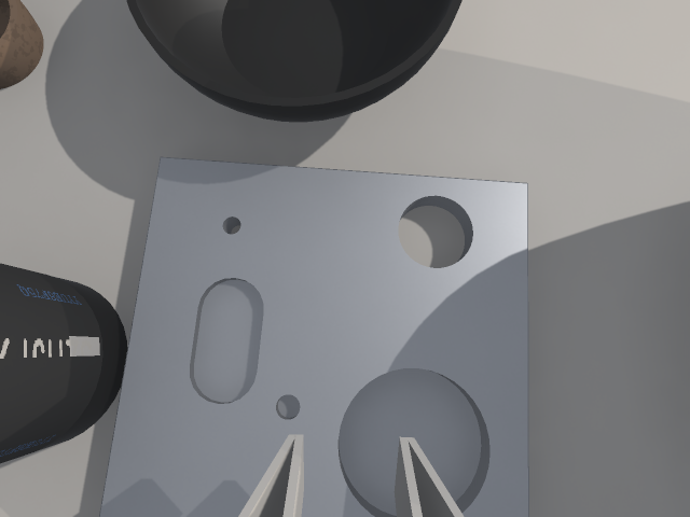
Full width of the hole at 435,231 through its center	2.3 cm
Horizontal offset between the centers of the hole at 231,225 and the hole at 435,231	6.4 cm
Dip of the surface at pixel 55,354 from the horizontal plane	90°
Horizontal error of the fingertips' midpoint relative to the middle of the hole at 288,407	1.9 cm
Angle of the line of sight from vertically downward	11°
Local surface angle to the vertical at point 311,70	90°
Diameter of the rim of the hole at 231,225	0.6 cm
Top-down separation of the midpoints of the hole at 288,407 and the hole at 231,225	5.8 cm
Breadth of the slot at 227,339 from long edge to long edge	2.0 cm
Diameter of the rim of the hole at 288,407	0.7 cm
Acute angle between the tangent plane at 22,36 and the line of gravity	3°
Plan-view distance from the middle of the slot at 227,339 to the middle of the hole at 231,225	3.5 cm
